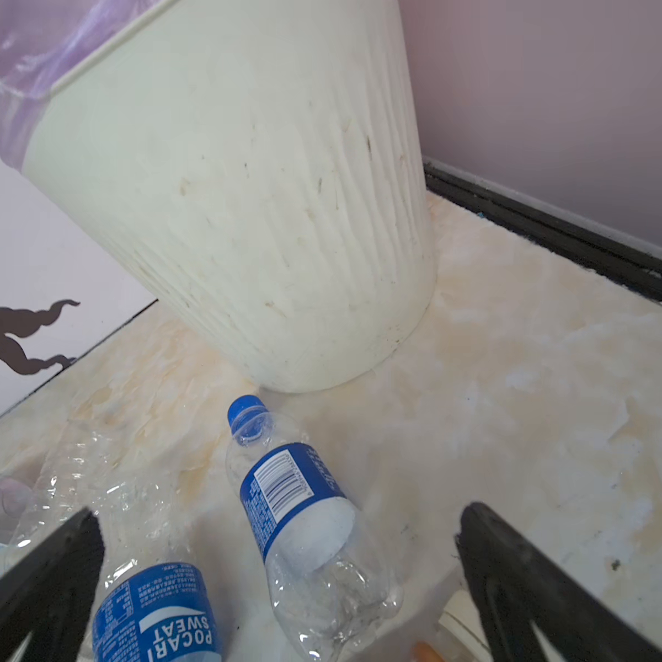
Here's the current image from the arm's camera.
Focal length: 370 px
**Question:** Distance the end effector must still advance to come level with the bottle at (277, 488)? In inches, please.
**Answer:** around 3.4 inches

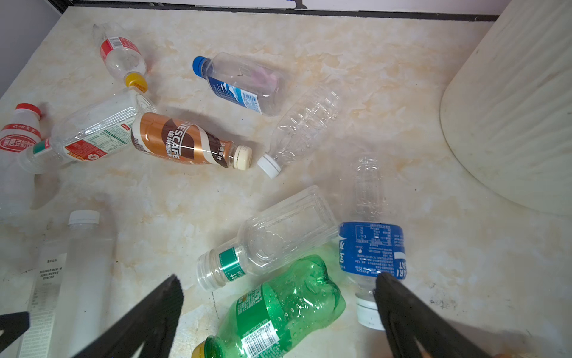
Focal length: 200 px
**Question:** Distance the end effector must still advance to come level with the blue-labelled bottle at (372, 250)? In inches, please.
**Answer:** around 3.1 inches

